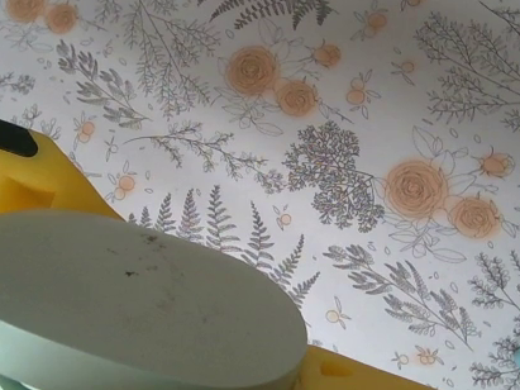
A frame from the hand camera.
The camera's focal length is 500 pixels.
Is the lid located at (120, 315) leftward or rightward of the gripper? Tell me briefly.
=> Easy: left.
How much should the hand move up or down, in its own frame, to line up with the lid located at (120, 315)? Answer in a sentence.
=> Moving 2.3 cm up aligns it.
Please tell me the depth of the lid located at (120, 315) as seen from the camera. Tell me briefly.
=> Around 7.3 cm.
